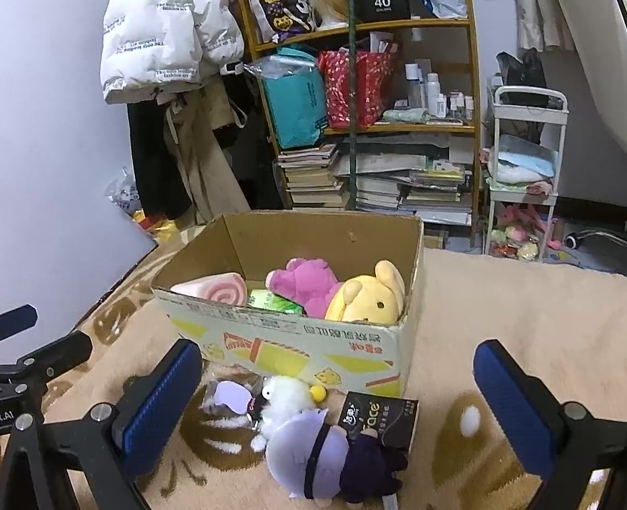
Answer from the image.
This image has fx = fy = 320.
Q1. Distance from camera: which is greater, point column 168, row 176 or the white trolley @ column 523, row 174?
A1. Point column 168, row 176

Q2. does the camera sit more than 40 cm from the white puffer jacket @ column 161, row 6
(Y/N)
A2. Y

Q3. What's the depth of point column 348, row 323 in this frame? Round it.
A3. 21 cm

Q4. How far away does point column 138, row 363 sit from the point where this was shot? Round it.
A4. 36 cm

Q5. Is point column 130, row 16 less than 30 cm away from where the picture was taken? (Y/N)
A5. N

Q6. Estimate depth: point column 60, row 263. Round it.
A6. 97 cm

